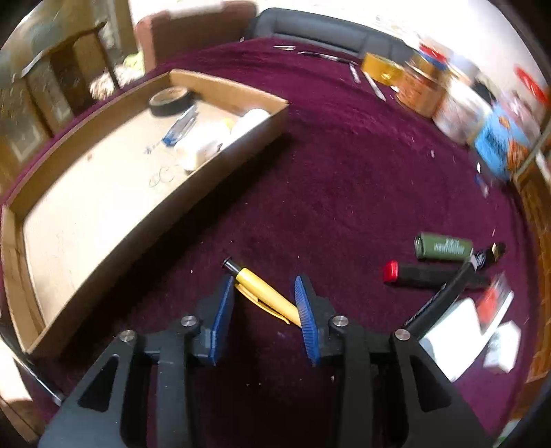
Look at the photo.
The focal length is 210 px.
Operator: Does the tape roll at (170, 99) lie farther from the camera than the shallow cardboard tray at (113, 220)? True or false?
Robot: true
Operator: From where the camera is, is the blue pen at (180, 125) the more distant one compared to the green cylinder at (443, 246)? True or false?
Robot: true
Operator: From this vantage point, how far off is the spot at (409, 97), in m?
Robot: 0.250 m
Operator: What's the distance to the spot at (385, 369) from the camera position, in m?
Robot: 0.063 m
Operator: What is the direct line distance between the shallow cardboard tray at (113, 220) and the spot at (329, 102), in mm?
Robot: 287 mm
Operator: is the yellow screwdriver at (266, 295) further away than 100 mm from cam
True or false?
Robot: true
